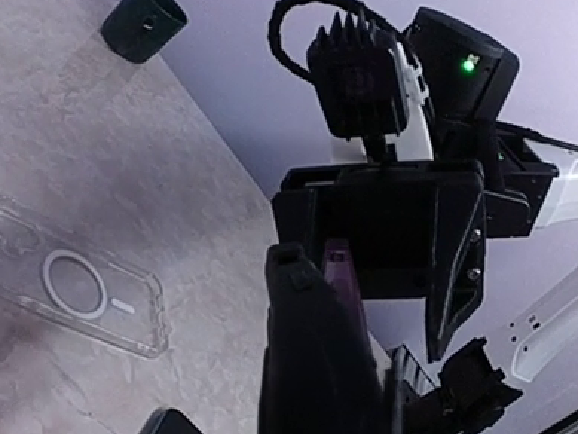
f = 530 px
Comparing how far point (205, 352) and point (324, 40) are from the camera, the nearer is point (324, 40).
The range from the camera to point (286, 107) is 80.8 centimeters.
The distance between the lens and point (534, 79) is 68.9 centimeters.
